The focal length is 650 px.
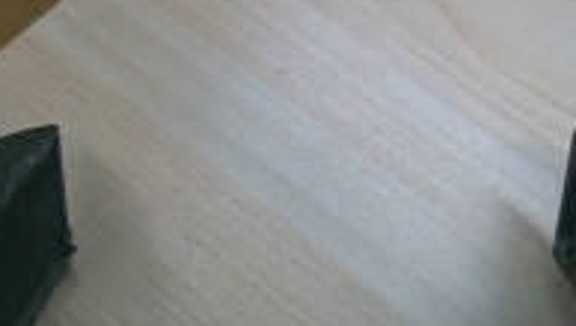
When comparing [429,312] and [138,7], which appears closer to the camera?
[429,312]

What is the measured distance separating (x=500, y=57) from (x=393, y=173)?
0.109 feet

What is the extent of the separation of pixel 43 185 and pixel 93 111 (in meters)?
0.04

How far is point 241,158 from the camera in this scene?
112mm

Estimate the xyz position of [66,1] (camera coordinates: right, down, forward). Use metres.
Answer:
(-0.044, -0.032, 0.125)

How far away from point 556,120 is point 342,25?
4.3 cm

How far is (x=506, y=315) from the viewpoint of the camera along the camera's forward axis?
102 mm

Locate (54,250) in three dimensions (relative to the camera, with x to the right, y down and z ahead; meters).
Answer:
(-0.032, 0.012, 0.089)

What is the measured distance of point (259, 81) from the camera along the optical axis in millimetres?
119

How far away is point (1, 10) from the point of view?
4.45 inches

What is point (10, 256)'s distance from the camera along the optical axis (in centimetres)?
7.2

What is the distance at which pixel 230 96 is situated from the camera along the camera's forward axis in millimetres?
117

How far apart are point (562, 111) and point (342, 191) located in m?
0.04

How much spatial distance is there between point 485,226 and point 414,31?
0.133 ft

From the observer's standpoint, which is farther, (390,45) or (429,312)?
(390,45)

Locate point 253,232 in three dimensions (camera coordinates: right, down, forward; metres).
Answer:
(-0.006, 0.011, 0.106)

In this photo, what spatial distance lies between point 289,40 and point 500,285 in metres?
0.06

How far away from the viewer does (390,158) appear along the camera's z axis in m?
0.11

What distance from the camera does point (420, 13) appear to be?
0.13 meters

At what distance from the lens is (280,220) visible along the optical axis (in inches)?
4.22
